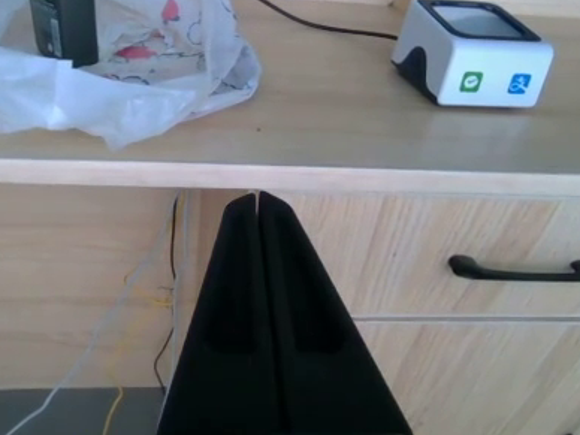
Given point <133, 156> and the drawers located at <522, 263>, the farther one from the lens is the drawers located at <522, 263>.
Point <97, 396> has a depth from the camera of 40.5 inches.
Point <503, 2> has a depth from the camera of 30.0 inches.
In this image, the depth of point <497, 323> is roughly 17.5 inches.
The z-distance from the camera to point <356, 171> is 12.8 inches.
